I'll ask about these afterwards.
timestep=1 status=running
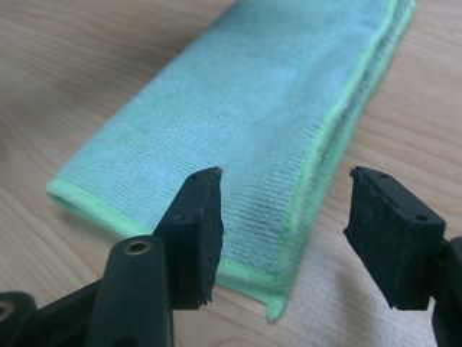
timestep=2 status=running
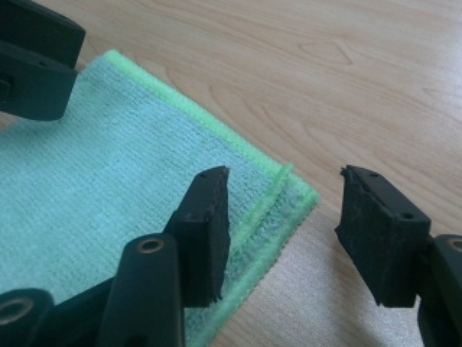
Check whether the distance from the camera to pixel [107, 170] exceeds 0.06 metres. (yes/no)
yes
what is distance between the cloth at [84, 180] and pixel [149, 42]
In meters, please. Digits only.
0.110
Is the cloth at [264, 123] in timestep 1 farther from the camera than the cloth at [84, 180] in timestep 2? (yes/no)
yes
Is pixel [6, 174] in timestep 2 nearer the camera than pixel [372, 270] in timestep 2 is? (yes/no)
no
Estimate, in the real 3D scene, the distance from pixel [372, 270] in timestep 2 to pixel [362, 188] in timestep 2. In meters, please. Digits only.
0.021
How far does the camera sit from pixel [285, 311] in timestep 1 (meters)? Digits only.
0.112
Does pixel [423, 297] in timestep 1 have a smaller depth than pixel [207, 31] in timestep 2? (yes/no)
yes
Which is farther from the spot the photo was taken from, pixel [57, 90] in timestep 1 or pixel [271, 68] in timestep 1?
pixel [57, 90] in timestep 1
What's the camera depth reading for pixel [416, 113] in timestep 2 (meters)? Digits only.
0.136
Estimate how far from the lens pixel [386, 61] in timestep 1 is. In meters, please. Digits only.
0.182
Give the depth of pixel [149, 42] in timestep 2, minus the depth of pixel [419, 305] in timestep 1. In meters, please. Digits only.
0.119
